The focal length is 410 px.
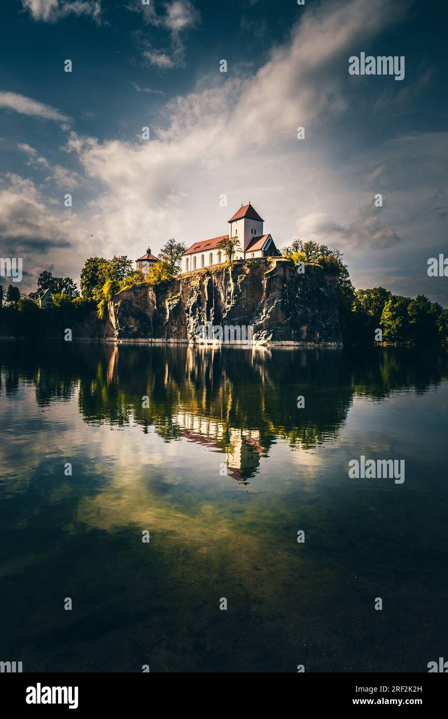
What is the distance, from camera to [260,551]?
9.59 m

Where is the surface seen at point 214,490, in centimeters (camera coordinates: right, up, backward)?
(-29, -423, -1331)

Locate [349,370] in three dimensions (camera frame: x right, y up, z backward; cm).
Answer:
(1648, -146, -5394)

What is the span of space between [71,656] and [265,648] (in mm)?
3030

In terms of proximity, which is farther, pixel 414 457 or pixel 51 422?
pixel 51 422

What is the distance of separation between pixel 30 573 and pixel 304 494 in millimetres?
7965

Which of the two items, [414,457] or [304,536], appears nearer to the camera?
[304,536]

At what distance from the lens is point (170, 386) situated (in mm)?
36188

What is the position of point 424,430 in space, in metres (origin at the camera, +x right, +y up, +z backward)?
(10.73, -3.81, -22.06)

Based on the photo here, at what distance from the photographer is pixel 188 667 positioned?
6.21m

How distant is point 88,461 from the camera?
16.1m

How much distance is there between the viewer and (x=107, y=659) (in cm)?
633

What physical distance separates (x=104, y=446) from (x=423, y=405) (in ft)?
73.0

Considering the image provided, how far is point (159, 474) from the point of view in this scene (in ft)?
48.5

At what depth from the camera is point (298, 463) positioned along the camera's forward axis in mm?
16062

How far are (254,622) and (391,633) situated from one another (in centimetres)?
229

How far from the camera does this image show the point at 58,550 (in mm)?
9570

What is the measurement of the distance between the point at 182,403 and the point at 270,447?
11040 mm

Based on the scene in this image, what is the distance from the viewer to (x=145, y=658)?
638cm

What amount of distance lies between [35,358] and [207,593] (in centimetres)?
6404
